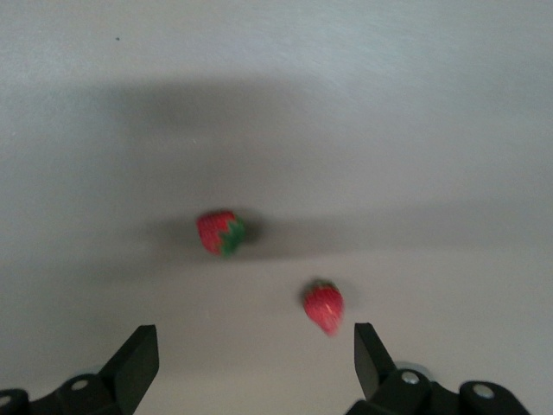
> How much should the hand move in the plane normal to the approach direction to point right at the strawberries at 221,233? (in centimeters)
left: 3 centimeters; up: 3 centimeters
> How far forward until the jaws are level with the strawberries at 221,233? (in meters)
0.08 meters
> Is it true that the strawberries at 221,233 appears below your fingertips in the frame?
no
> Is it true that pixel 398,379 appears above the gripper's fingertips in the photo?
no
